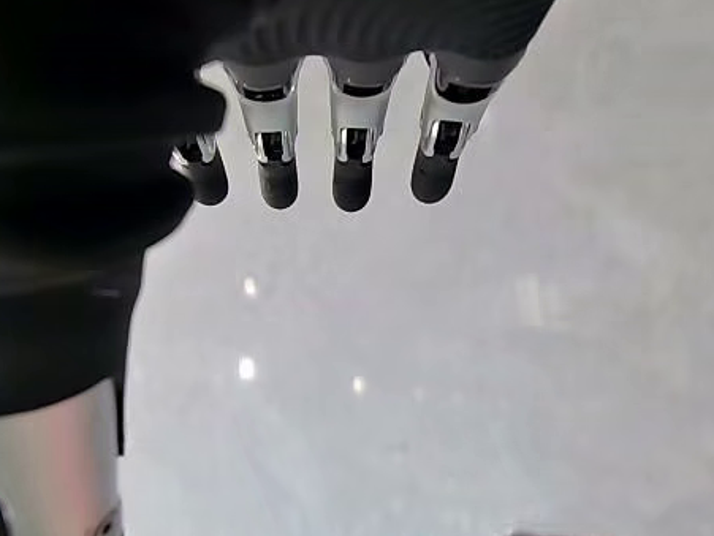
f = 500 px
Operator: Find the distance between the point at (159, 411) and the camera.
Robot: 0.444 m
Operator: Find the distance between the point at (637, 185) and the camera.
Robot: 0.320 m
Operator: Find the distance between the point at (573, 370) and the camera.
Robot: 0.304 m
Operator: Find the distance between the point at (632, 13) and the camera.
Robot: 0.349 m
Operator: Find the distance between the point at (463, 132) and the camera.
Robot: 0.186 m
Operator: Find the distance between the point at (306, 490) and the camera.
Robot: 0.359 m
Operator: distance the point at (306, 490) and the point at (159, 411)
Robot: 0.173 m
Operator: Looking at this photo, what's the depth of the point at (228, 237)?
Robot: 0.460 m
